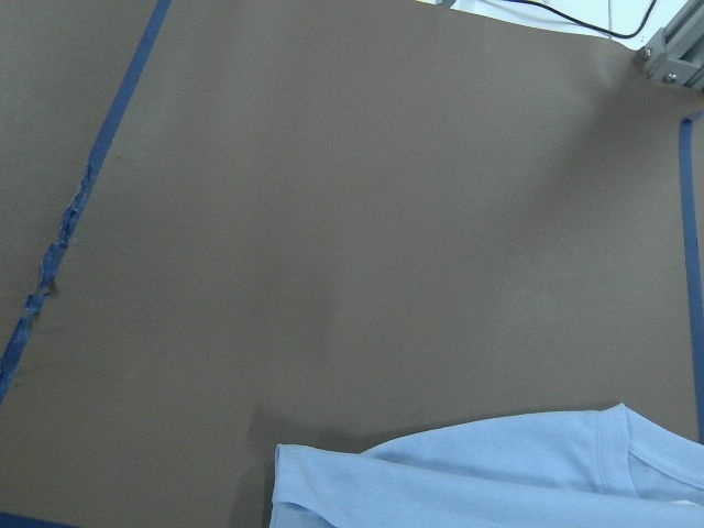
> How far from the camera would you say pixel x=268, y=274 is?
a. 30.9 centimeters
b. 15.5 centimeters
a. 30.9 centimeters
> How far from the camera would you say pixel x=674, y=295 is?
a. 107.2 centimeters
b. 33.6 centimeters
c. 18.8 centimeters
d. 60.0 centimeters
b. 33.6 centimeters
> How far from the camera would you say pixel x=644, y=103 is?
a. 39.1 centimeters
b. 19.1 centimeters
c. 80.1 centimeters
a. 39.1 centimeters
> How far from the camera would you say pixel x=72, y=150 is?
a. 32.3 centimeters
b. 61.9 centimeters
a. 32.3 centimeters
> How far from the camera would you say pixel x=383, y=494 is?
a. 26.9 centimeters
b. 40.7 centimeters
a. 26.9 centimeters
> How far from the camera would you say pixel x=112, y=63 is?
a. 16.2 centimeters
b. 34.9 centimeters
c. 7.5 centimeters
b. 34.9 centimeters
